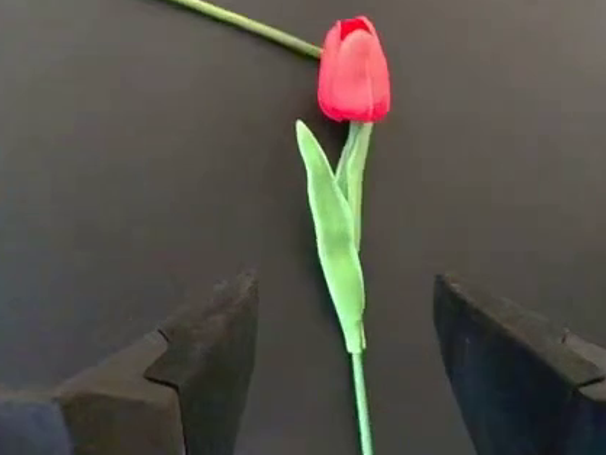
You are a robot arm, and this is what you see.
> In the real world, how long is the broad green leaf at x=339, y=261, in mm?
About 94 mm
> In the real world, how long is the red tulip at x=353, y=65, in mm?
About 45 mm
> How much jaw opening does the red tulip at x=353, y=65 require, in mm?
About 30 mm
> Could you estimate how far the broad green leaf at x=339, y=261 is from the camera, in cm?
About 20.6 cm
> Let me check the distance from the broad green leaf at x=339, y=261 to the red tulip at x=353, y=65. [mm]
About 86 mm
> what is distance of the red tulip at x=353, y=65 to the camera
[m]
About 0.205 m
